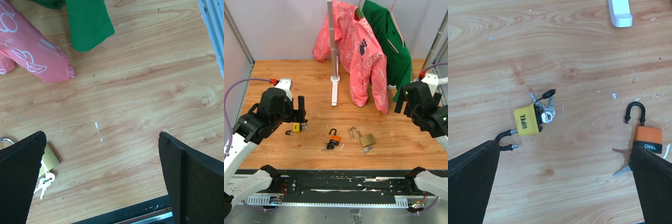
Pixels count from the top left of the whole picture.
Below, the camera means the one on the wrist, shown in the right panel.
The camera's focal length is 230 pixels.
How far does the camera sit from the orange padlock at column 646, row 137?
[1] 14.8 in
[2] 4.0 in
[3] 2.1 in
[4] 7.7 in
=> [1]
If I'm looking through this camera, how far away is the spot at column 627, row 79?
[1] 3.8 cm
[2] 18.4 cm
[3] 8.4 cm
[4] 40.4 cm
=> [4]
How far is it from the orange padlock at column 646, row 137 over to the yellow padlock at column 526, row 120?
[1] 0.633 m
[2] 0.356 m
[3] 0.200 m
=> [3]
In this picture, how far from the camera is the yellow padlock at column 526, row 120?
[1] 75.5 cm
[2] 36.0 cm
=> [2]
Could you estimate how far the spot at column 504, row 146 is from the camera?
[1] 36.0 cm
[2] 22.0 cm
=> [1]
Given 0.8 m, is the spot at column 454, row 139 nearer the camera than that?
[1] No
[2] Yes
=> [2]
